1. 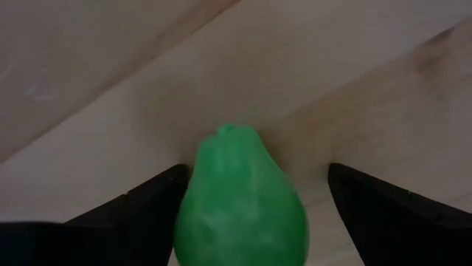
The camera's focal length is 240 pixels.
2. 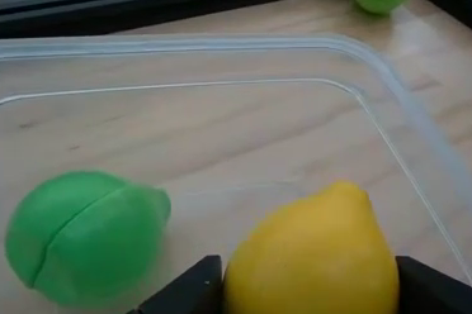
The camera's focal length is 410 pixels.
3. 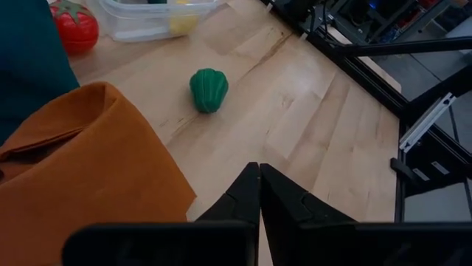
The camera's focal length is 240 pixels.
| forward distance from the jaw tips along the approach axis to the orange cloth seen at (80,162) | 3.8cm |
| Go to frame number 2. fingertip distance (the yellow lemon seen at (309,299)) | 2.8cm |
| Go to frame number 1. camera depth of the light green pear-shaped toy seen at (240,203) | 7.5cm |
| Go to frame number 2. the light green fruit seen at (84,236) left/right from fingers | 6.7cm to the left |
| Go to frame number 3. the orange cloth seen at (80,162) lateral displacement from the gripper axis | 11.0cm to the left |
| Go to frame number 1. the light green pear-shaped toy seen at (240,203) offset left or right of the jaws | 0.9cm to the left |
